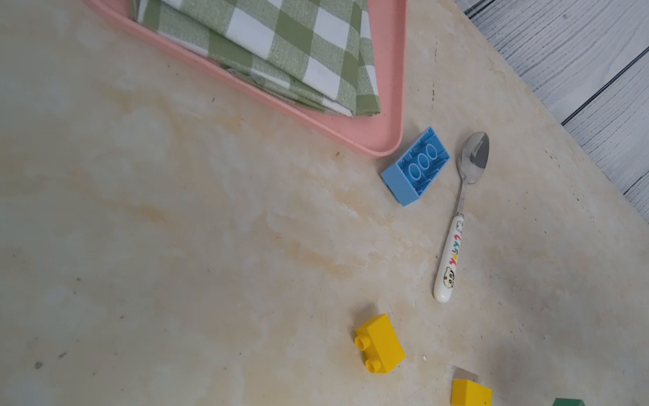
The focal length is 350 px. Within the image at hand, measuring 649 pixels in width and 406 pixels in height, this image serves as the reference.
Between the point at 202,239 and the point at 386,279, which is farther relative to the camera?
the point at 386,279

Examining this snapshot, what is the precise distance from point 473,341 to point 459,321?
0.02 metres

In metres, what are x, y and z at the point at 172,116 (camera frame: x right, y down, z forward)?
(-0.082, -0.042, 0.212)

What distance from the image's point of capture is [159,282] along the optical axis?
180 mm

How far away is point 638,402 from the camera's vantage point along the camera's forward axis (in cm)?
41.4

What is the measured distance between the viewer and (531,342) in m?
0.33

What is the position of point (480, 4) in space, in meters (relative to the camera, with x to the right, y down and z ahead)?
(0.206, -0.237, 0.469)

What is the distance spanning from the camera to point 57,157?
7.05 inches

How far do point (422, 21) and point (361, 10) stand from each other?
0.420 feet

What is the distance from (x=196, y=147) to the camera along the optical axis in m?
0.21

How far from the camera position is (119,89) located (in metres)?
0.20

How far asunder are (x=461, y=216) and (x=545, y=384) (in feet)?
0.63

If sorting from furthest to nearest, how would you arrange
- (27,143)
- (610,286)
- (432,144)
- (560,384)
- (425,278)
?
(610,286)
(560,384)
(432,144)
(425,278)
(27,143)

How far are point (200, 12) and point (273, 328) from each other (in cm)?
17.3

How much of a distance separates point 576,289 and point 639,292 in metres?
0.25

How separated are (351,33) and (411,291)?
0.19m

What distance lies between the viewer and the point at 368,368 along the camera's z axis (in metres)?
0.22

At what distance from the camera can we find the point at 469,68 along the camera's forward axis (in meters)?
0.42

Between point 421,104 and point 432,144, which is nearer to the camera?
point 432,144

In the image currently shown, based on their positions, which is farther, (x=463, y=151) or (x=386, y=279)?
(x=463, y=151)

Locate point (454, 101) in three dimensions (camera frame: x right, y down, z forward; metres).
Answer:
(0.143, -0.101, 0.382)

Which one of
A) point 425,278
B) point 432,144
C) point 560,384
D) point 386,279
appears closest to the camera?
point 386,279

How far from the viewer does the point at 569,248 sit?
432 millimetres
